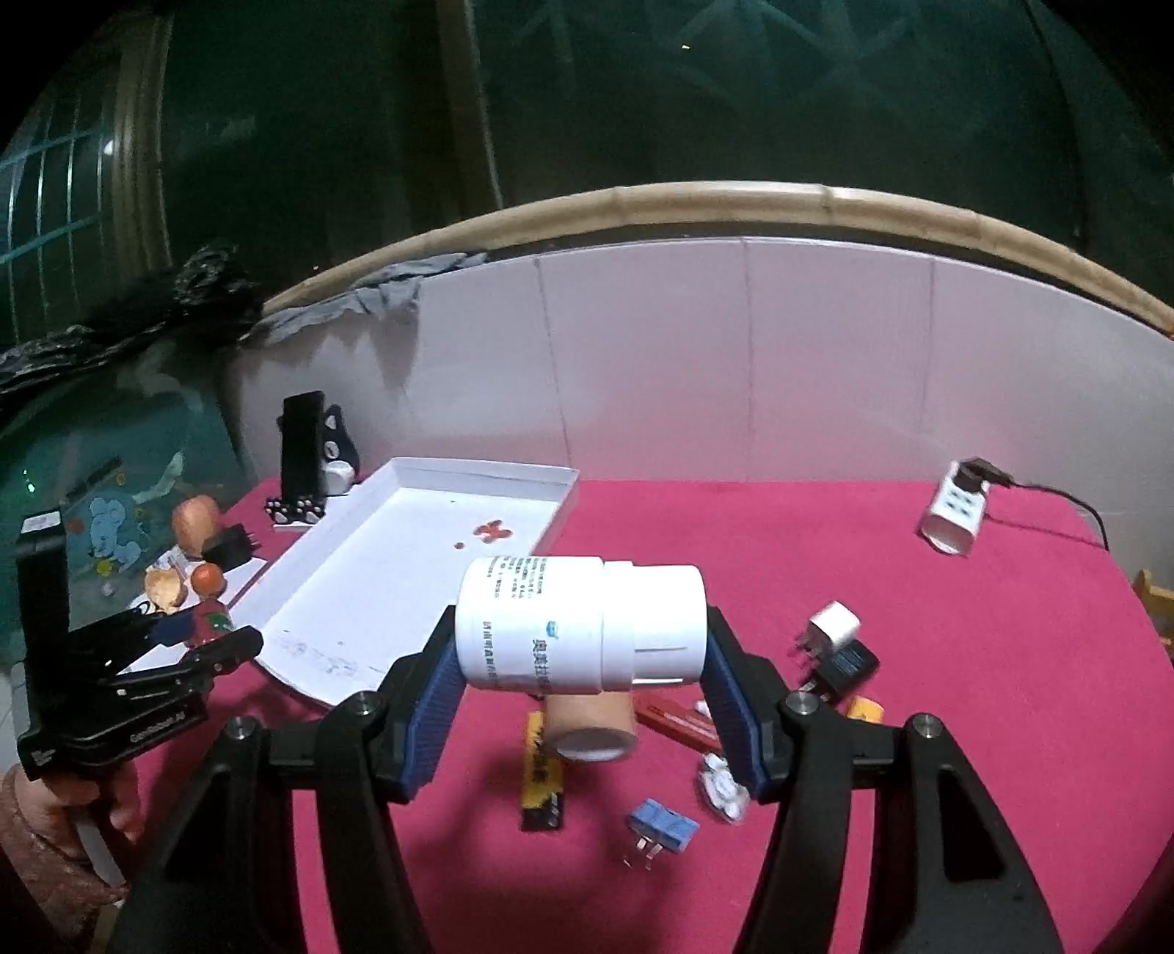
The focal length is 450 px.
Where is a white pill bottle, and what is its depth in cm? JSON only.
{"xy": [540, 624], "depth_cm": 9.7}
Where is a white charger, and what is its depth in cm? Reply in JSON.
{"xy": [952, 521], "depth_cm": 30.4}
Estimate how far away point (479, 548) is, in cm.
42.6
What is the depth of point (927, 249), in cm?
31.9
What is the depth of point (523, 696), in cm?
28.5
